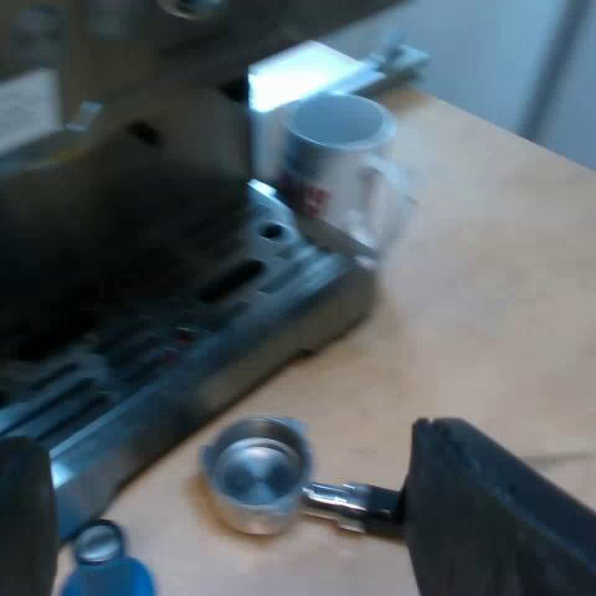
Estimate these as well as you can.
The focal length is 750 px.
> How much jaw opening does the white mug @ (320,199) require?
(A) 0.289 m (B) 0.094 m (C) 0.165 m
B
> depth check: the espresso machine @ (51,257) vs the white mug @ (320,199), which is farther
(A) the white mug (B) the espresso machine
A
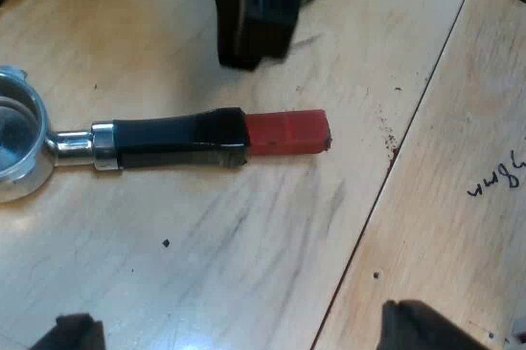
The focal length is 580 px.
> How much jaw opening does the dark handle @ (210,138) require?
0.025 m
